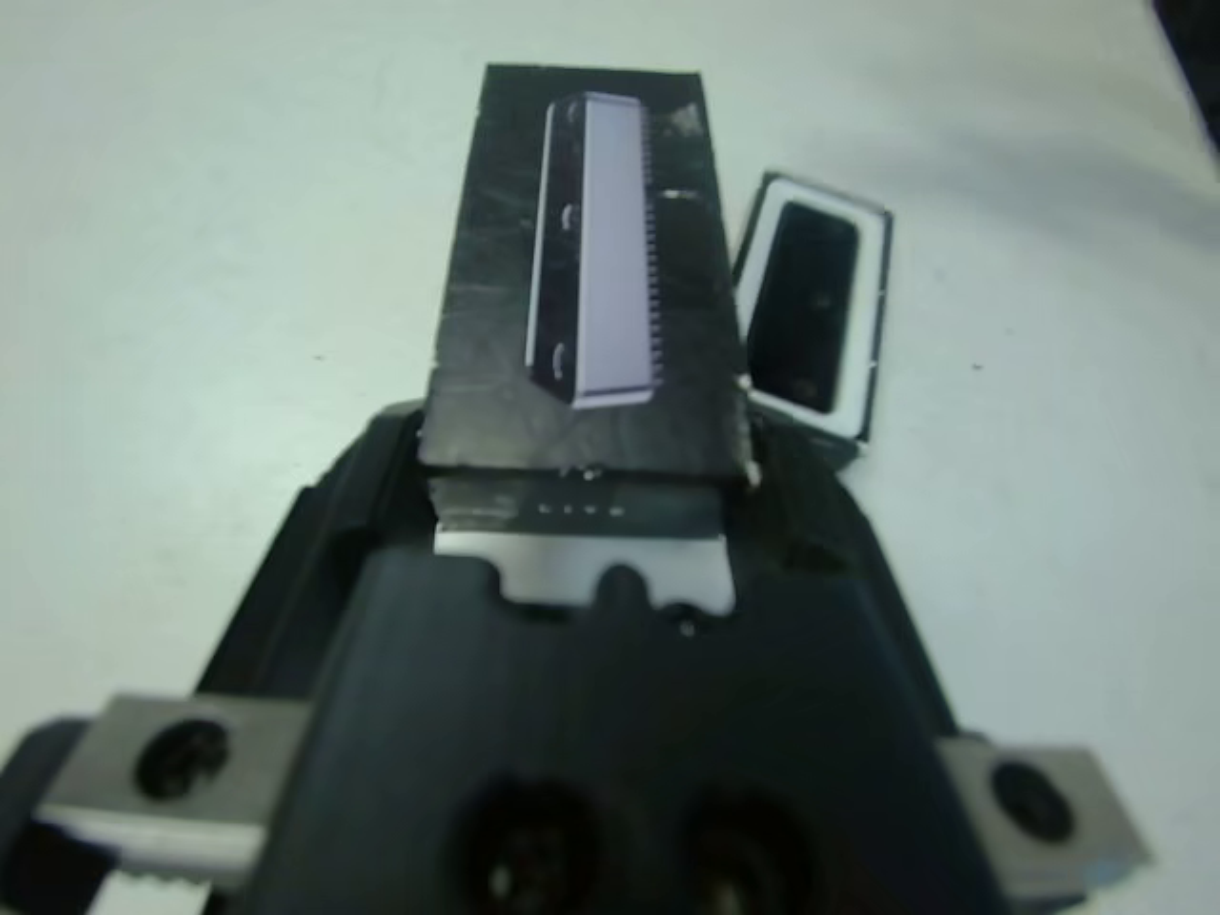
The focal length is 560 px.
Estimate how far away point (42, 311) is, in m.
0.16
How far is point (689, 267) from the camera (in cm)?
10.8
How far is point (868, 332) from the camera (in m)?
0.17
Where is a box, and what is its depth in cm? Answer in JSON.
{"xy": [586, 410], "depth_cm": 9.3}
